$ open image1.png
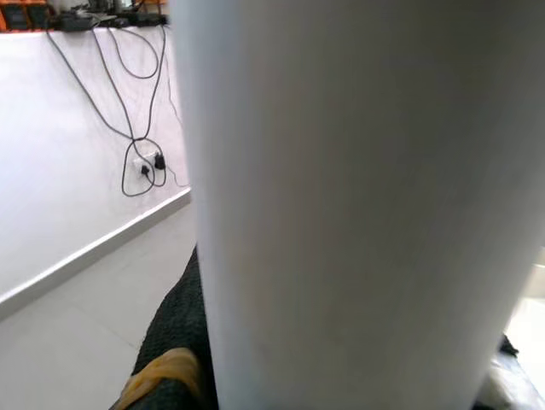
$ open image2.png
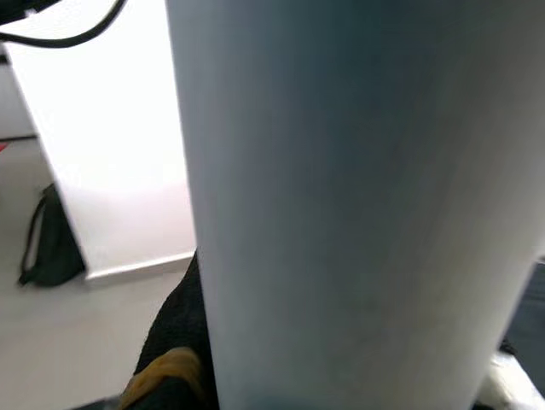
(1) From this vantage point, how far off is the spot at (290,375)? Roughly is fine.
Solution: Measured from the camera, the spot at (290,375) is 6 centimeters away.
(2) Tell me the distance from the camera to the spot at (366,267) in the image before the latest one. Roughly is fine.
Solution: The distance between the camera and the spot at (366,267) in the image before the latest one comes out to 5 centimeters.
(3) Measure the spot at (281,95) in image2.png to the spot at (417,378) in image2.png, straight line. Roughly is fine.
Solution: The distance separating the spot at (281,95) in image2.png and the spot at (417,378) in image2.png is roughly 5 centimeters.
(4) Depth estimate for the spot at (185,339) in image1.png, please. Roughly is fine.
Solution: From the lens, the spot at (185,339) in image1.png is about 7 centimeters away.
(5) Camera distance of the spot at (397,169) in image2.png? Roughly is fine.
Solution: The estimated depth of the spot at (397,169) in image2.png from the camera is 4 centimeters.
